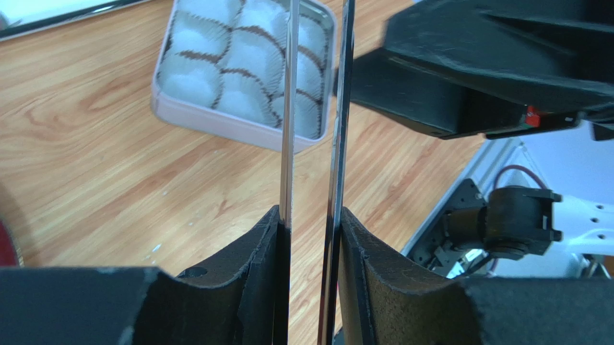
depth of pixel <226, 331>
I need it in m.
It's 0.055 m away.
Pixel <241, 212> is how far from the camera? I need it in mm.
Depth: 348 mm.
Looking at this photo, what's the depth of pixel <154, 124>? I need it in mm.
322 mm.
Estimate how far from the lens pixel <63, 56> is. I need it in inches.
Close to 11.6 in.
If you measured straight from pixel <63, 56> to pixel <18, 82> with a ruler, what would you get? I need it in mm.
44 mm
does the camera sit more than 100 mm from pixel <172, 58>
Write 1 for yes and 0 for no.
1
